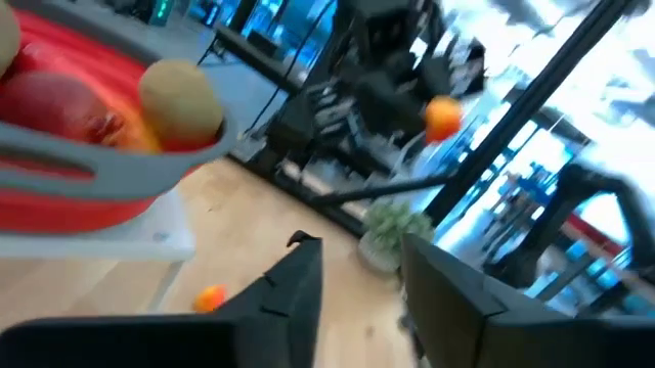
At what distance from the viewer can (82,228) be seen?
7.16 inches

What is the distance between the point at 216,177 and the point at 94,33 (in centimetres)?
36.6

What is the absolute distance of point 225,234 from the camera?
0.49 m

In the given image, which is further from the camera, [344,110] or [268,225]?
[268,225]

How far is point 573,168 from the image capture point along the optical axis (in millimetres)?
705

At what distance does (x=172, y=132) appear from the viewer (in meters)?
0.22

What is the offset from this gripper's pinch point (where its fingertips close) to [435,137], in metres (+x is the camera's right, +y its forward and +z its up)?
(0.071, 0.146, 0.058)

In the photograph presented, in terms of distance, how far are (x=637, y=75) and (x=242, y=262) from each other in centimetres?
493.9

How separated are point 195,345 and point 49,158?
0.395 feet

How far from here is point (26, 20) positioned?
0.23m

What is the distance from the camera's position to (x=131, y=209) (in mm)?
202

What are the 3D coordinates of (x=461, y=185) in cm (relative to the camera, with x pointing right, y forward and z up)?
(26.8, 67.8, 0.4)

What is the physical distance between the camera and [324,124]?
326mm

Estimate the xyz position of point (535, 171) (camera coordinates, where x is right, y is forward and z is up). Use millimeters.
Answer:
(2634, 4214, 206)

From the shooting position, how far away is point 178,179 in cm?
15.1

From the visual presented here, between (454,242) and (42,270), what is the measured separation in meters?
4.05

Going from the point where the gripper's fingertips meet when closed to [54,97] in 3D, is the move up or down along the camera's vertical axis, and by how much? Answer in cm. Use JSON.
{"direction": "up", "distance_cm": 6.6}

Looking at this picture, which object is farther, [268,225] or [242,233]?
[268,225]

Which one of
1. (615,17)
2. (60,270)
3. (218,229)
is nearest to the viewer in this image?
(60,270)

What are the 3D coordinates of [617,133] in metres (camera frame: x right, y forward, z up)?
(3.352, 3.821, 0.629)

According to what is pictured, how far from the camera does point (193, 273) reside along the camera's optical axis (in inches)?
15.67

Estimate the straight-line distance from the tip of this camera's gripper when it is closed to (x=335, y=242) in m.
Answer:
0.56

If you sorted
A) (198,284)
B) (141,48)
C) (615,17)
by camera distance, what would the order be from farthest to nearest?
(615,17) > (198,284) > (141,48)

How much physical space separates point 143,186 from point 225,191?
46.5 cm

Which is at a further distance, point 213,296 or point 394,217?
point 394,217

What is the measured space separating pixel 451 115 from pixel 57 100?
24.7cm

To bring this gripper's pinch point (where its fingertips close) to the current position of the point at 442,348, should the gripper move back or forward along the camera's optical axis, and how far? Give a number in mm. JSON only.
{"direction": "back", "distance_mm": 34}
